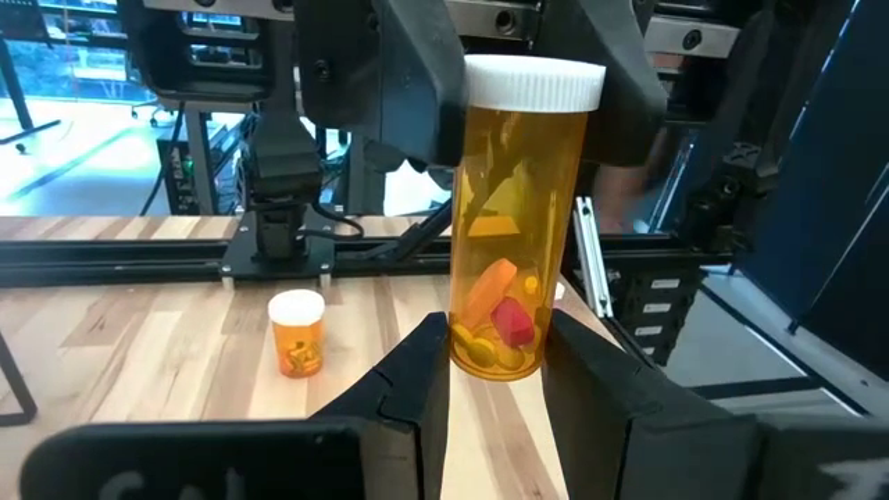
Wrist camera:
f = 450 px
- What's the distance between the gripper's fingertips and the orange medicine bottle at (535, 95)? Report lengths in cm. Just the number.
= 5.9
